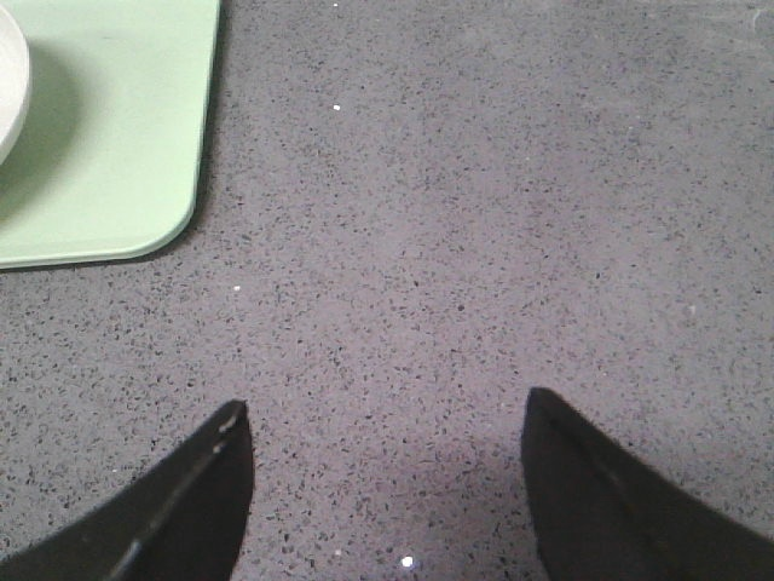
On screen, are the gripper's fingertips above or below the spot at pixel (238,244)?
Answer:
below
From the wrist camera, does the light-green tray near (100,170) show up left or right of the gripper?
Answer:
left
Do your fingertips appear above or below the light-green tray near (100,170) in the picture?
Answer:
below
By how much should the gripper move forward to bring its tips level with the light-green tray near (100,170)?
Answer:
~0.263 meters
